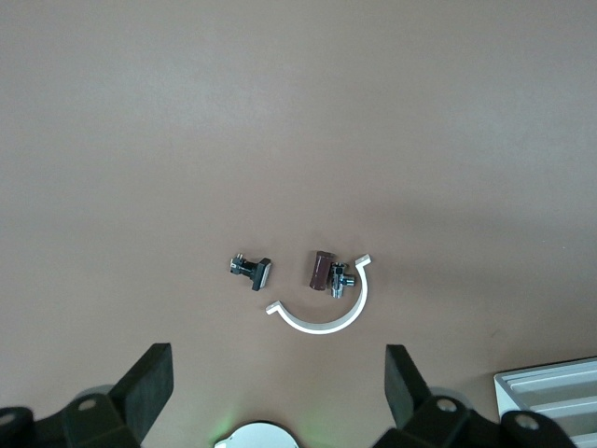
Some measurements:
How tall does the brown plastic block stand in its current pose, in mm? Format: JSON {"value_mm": 25}
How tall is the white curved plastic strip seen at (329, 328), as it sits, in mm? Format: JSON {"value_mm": 24}
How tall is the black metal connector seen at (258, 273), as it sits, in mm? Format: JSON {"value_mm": 27}
